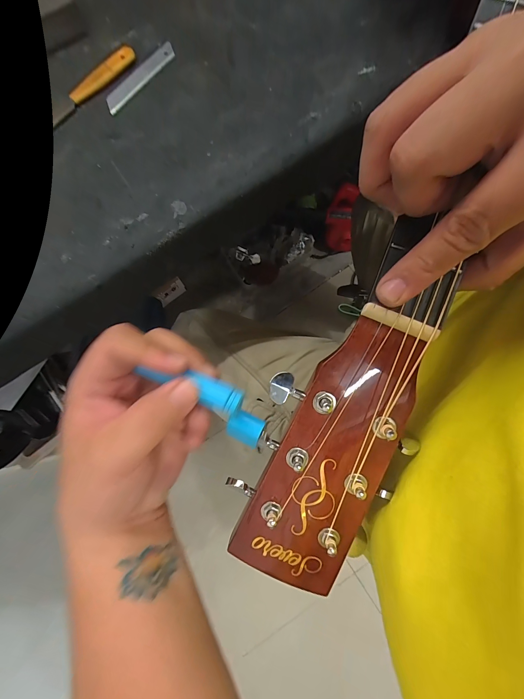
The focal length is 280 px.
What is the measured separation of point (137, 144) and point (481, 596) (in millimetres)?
428

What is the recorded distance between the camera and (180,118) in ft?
0.99

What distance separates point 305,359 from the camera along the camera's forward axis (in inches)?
17.18

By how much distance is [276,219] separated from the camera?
0.92m

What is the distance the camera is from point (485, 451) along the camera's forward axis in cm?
15.4

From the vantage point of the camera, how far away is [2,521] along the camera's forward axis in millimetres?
632

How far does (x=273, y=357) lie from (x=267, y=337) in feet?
0.13

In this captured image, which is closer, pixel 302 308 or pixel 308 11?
pixel 308 11

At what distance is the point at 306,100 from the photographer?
304 millimetres

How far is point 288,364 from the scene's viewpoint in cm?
43.0

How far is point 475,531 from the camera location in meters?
0.13

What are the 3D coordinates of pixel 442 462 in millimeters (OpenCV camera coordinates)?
(106, 67, 168)

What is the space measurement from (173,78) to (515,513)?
467mm

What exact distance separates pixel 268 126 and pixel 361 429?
12.57 inches

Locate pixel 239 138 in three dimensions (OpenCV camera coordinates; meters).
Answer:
(-0.023, -0.220, 0.298)

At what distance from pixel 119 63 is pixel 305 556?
500 mm

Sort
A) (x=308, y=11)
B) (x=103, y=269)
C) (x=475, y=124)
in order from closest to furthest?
1. (x=475, y=124)
2. (x=103, y=269)
3. (x=308, y=11)

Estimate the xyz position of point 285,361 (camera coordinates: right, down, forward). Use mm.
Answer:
(36, 18, 433)

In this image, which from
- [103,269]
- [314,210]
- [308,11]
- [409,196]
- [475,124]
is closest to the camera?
[475,124]

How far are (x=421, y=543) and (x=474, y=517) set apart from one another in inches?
1.21

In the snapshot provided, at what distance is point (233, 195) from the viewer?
0.950 ft

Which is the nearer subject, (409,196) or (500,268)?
(409,196)

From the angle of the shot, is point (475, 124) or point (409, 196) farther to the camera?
point (409, 196)
